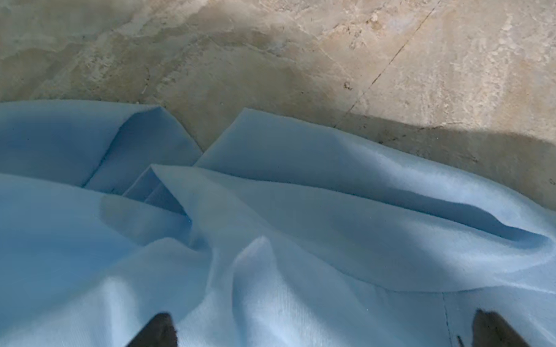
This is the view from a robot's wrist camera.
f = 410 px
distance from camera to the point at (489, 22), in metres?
approx. 0.173 metres

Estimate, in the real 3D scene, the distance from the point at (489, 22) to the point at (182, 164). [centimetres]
approx. 16.6 centimetres

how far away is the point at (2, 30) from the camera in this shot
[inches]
approx. 9.5 inches

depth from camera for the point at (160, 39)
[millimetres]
approx. 217 millimetres

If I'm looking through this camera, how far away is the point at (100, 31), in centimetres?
approx. 22.5 centimetres

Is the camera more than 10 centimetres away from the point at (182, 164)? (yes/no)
yes

